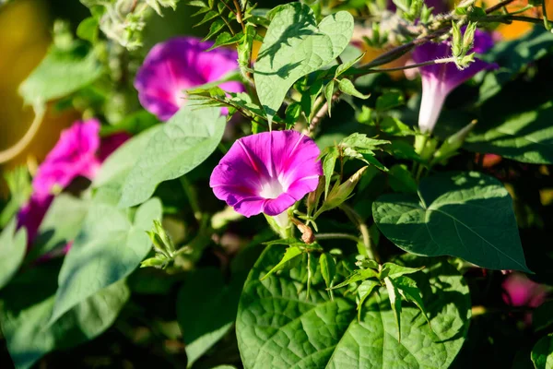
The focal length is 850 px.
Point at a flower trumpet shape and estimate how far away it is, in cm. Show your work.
Position in the image: (267, 172)
Opposite edges: (213, 191), (320, 152)
Span in pixels = √((320 − 213)² + (191 − 152)²) = 114 px
Real span ≈ 5.7 cm
Distance from the camera = focal length × real span / span in pixels = 850 × 5.7 / 114 = 42.5 cm
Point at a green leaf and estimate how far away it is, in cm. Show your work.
Position in the image: (455, 220)
Opposite edges: (372, 205), (516, 232)
Span in pixels = √((516 − 372)² + (232 − 205)²) = 147 px
Real span ≈ 7.5 cm
Distance from the camera = focal length × real span / span in pixels = 850 × 7.5 / 147 = 43.4 cm
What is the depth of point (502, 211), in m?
0.44
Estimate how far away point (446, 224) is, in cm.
43.4
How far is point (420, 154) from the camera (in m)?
0.48
